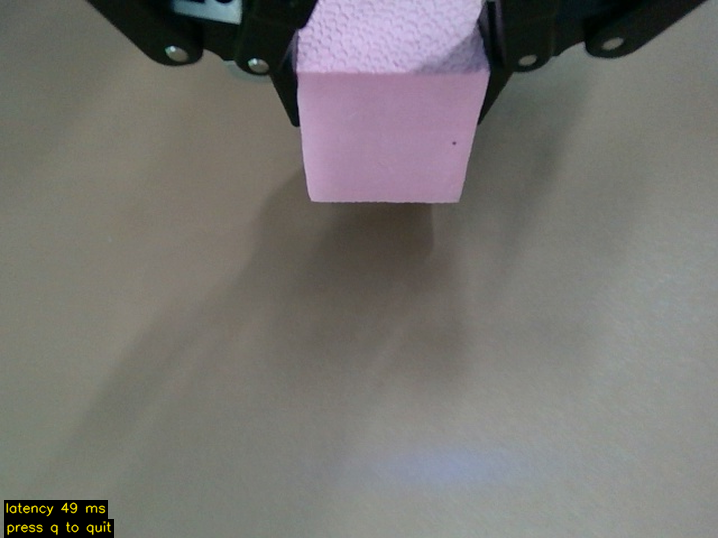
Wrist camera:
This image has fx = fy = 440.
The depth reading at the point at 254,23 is 9 centimetres.
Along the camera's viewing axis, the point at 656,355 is 16 centimetres out.
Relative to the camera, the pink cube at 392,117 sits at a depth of 13 centimetres.
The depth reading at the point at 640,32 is 10 centimetres.
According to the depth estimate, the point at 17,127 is 28 centimetres from the camera.
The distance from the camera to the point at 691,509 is 14 centimetres.
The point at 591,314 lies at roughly 17 centimetres from the camera.
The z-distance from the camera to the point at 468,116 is 13 centimetres.
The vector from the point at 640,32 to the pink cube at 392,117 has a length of 6 centimetres.
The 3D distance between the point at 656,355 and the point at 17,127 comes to 38 centimetres.
